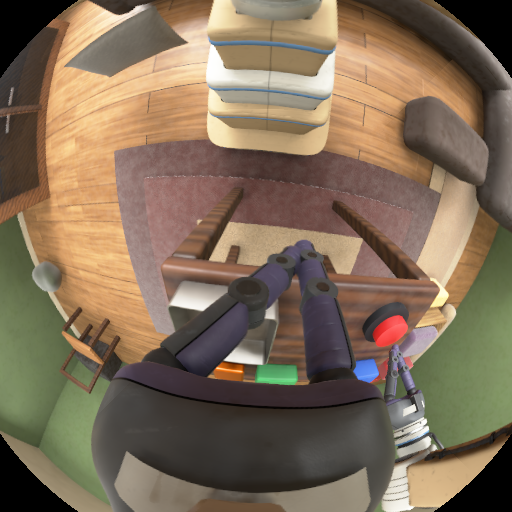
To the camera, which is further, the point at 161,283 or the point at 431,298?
the point at 161,283

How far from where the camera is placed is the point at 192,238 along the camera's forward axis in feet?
1.240

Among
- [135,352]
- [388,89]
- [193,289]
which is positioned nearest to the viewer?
[193,289]

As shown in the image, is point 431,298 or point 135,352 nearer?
point 431,298

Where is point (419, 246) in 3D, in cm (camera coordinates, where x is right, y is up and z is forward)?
(121.3, 7.0, 102.1)

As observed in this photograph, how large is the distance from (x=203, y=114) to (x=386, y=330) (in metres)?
1.124

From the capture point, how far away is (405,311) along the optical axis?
0.929 ft

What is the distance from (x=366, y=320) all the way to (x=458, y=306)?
273.6cm

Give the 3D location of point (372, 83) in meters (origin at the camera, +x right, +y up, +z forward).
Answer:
(0.641, 0.948, 0.570)

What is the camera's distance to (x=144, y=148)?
0.823 meters

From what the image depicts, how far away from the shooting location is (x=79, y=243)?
120.3 centimetres

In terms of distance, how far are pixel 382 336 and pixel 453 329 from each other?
2775 mm

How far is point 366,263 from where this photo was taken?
111.0cm

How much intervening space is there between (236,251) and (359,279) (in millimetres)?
798

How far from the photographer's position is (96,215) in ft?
3.483

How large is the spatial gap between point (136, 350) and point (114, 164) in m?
2.397

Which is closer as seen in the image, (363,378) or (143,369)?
(143,369)

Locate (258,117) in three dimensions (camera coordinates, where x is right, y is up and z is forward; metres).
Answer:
(0.007, 0.372, 0.410)

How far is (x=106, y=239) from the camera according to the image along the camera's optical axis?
116.5cm

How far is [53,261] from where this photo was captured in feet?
4.495

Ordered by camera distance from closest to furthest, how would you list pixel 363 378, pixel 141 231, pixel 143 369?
1. pixel 143 369
2. pixel 363 378
3. pixel 141 231

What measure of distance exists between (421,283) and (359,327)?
0.571 ft

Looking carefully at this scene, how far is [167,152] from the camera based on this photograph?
0.842 m
